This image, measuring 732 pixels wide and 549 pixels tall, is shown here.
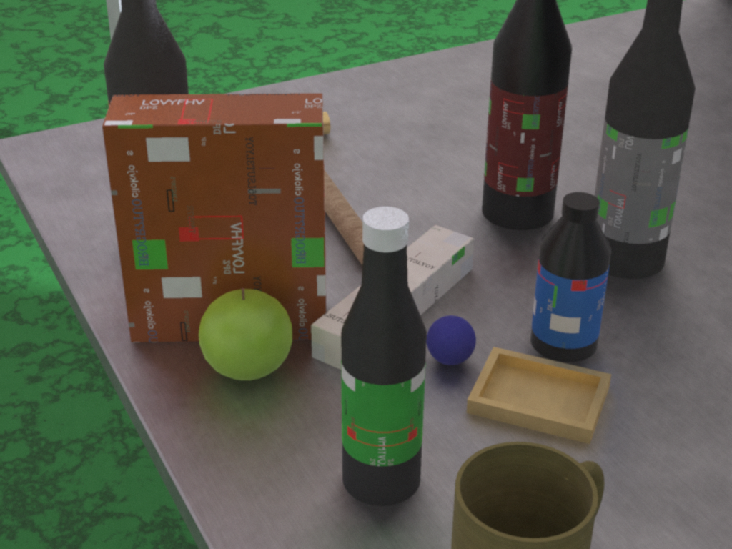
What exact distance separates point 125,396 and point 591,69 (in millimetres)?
835

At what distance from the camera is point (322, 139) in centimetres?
92.3

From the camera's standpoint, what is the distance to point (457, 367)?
1000 mm

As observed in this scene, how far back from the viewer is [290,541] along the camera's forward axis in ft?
2.73

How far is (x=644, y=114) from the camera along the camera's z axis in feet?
3.36

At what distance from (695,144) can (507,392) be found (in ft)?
1.75

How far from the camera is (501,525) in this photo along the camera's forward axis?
801 mm

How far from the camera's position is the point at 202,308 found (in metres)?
1.01

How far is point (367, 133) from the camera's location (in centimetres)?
137.4

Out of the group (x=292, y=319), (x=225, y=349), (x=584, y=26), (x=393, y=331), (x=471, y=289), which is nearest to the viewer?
(x=393, y=331)

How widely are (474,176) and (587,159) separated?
139mm

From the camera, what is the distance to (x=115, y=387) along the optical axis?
1.01 metres

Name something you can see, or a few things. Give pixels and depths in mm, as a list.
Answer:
- ball (451,339): 976 mm
- box (216,206): 954 mm

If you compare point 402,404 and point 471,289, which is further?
point 471,289

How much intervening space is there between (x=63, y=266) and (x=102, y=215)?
0.330 feet

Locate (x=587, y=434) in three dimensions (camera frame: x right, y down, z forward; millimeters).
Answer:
(175, 127, 916)

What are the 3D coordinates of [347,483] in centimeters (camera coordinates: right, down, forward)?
(-1.4, 15.7, 87.0)

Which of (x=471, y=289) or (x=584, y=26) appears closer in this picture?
(x=471, y=289)
